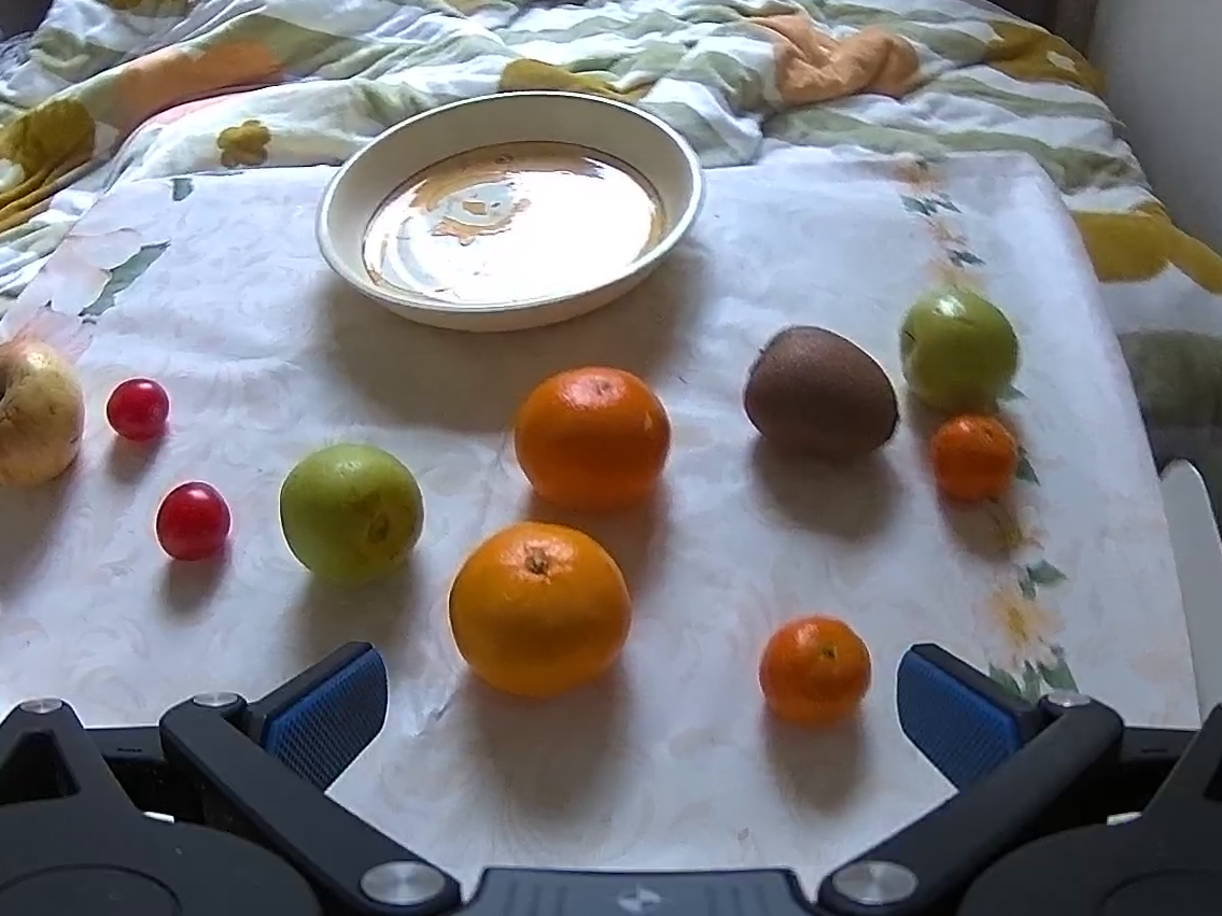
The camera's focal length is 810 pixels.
To set a sponge in the opposite half of the image from the kiwi, should the robot put it in the left or right half? -> Left
If the camera wanted to lean toward the kiwi, which way would it lean, right or left? -> Right
